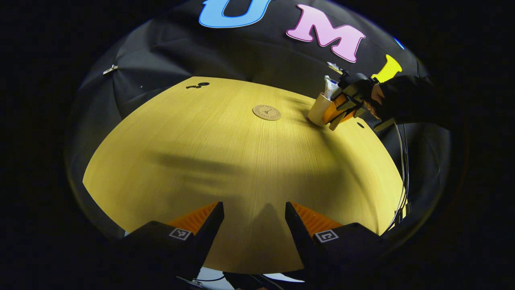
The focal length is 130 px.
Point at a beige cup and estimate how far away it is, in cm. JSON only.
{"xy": [322, 103], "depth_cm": 32.8}
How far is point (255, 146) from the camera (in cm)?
27.3
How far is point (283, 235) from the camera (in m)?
0.148
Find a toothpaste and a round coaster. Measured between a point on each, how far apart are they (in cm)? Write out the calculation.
Toothpaste: at (331, 85), depth ≈ 28.0 cm
Round coaster: at (263, 111), depth ≈ 38.7 cm
Offset across the image ≈ 20.4 cm
Depth offset = 38.7 - 28.0 = 10.7 cm
Distance = sqrt(offset across the image^2 + depth offset^2) = sqrt(20.4^2 + 10.7^2) = 23.0 cm
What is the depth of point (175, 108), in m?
0.320
